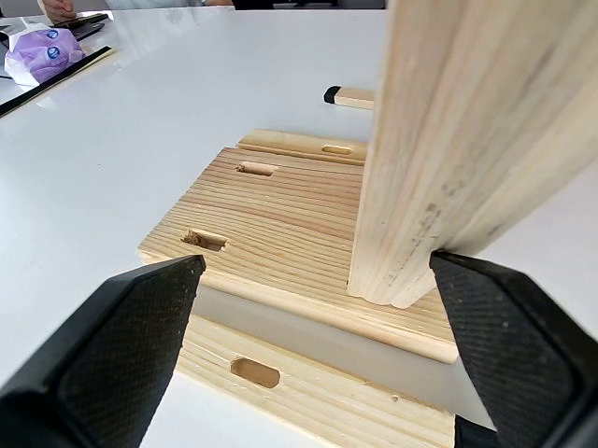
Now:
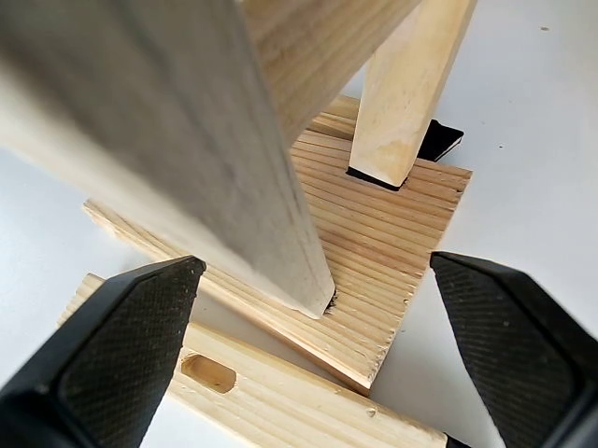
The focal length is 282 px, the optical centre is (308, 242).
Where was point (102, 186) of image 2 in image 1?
moved
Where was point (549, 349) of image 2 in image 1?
on the gripper
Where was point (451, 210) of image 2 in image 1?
hidden
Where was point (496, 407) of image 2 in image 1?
on the gripper
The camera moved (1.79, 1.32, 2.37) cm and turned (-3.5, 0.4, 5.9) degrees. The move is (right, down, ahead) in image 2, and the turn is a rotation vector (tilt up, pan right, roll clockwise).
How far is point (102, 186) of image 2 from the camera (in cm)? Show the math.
Match in image 1: it moved, so can't triangulate
Depth ≈ 4.1 cm
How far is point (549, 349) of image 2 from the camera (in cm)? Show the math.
Match in image 1: it moves with the camera, so can't triangulate
Depth ≈ 5.2 cm
